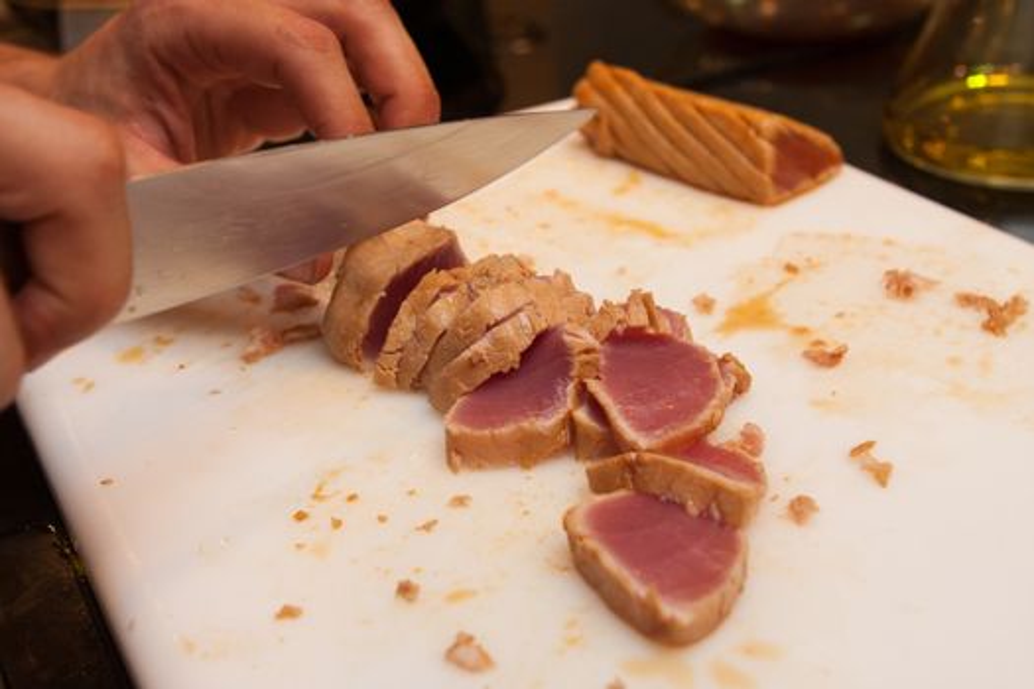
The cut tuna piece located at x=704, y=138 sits 0.770 meters from the camera.
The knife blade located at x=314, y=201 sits 0.642 meters from the camera.
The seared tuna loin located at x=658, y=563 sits 0.562 meters from the camera.
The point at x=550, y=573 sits 0.581 meters from the camera.
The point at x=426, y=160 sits 0.664 meters from the camera.
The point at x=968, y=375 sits 0.650 meters from the camera.
